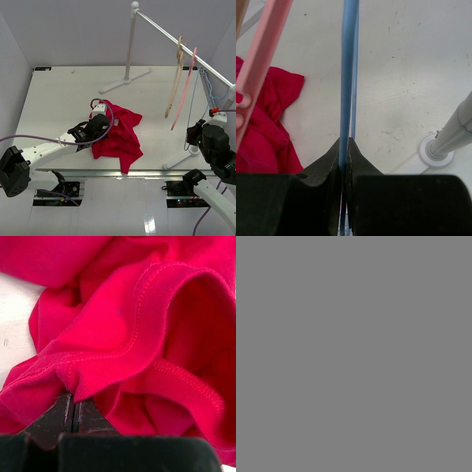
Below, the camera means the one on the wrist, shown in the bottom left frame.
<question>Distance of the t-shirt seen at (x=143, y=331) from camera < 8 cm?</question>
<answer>No.</answer>
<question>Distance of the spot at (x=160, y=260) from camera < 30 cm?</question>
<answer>Yes.</answer>
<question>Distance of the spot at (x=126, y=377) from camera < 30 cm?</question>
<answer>Yes.</answer>
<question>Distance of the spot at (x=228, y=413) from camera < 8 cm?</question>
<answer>No.</answer>
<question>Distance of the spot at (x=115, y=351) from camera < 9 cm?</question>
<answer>No.</answer>
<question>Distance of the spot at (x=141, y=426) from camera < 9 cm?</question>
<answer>No.</answer>
